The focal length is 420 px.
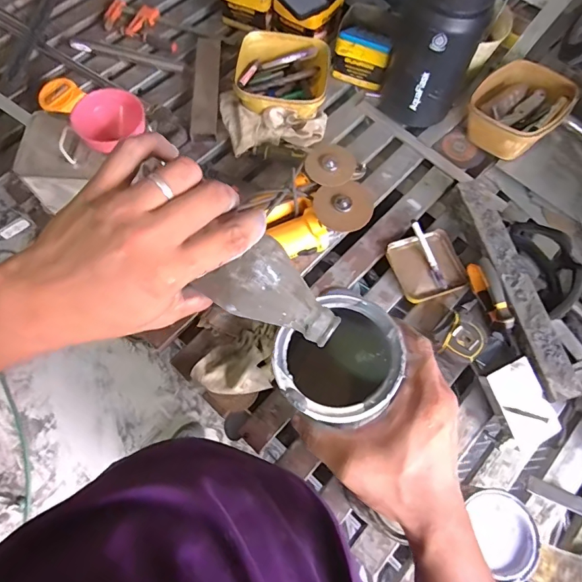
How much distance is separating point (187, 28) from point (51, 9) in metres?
0.292

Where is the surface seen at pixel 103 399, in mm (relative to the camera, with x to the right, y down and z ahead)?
(-662, 384, 1493)

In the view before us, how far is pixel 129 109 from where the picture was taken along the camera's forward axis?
531mm

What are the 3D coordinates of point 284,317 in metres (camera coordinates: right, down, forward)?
(-0.005, 0.019, 0.307)

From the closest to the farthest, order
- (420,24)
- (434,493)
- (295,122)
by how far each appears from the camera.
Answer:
(434,493) < (420,24) < (295,122)

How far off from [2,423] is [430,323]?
4.805 feet

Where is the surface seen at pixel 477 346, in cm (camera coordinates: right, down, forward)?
(29.1, 8.6, 66.4)

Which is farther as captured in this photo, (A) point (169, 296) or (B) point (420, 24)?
(B) point (420, 24)

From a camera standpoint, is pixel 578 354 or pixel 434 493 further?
pixel 578 354

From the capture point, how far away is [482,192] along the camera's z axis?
753 millimetres

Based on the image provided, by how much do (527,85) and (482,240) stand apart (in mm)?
357

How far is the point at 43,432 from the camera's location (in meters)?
1.433

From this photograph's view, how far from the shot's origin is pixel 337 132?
85.1 cm

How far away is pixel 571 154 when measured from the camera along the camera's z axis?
0.849 metres

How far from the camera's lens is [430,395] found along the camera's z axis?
0.312m

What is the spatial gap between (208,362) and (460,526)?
1.430ft

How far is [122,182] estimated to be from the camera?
0.871 feet

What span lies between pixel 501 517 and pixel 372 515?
0.550 ft

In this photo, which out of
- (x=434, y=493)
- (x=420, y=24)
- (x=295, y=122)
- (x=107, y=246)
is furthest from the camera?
(x=295, y=122)

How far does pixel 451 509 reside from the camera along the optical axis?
318 mm

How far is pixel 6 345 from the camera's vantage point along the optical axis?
26.5 centimetres

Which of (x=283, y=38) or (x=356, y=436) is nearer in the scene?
(x=356, y=436)

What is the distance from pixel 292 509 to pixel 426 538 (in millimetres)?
136
